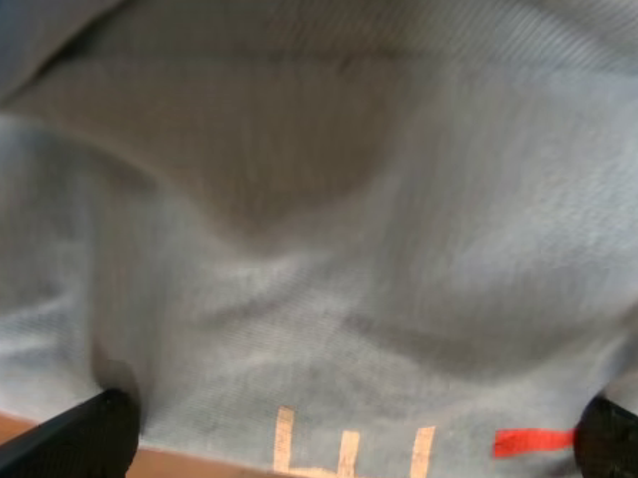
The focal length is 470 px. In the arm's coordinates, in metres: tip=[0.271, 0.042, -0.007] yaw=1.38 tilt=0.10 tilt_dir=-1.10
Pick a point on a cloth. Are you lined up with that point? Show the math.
Cloth: at (381, 217)
Spot straight below the gripper: (356, 408)
Gap right in the image ~ 0.004 m
Gap up in the image ~ 0.044 m
Image right, in the arm's axes = (cos(yaw), sin(yaw)) = (cos(1.38), sin(1.38)) = (0.190, 0.982)
Image up, in the arm's axes = (-sin(yaw), cos(yaw)) = (-0.982, 0.190)
Move = gap right * image right + gap up * image up = 0.004 * (0.190, 0.982) + 0.044 * (-0.982, 0.190) = (-0.042, 0.012) m
Goal = tip + move = (0.271, 0.042) + (-0.042, 0.012) = (0.229, 0.054) m
Length of the move = sqrt((-0.042)**2 + 0.012**2) = 0.044 m
Lined up (within 0.02 m)? 0.044 >= 0.02, so no
